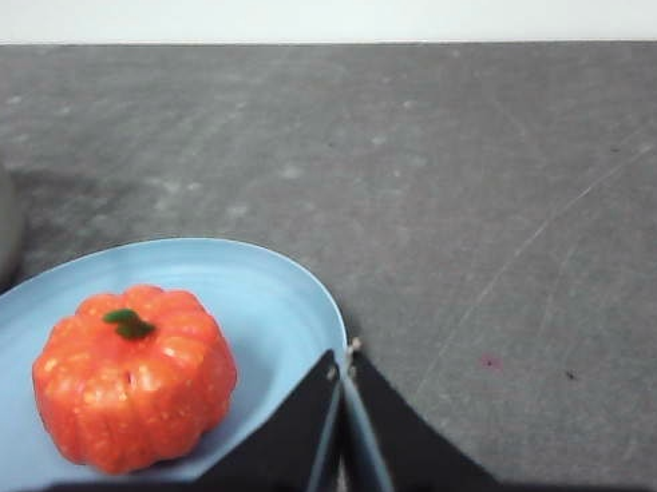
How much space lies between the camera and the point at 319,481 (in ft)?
0.294

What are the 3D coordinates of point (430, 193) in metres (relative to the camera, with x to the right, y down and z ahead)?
(0.074, -0.038, 0.435)

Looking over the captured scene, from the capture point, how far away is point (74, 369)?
23.5 cm

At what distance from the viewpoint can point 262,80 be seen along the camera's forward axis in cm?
65.4

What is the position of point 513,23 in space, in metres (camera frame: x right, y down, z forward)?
(0.215, -0.260, 0.703)

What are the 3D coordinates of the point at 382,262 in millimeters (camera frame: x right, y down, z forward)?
(33, 10, 371)

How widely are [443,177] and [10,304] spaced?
0.297m

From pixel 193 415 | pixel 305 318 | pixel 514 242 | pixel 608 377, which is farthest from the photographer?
pixel 514 242

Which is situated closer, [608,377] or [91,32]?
[608,377]

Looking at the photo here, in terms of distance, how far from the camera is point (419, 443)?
0.289 feet

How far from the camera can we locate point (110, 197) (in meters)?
0.464

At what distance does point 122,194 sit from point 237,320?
18.9cm

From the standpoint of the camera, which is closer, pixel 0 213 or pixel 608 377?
pixel 608 377

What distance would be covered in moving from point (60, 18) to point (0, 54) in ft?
0.297

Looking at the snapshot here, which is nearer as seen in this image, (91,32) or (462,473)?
(462,473)

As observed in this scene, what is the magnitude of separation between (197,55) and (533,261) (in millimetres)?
534

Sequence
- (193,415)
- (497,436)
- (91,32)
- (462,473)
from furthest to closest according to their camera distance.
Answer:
(91,32) > (497,436) > (193,415) > (462,473)

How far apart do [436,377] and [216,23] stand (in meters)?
0.625

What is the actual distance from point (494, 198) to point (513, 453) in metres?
0.209

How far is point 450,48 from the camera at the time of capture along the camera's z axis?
0.697 meters

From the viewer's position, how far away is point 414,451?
86mm

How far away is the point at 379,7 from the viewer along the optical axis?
72.3cm

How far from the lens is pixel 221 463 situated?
3.25 inches
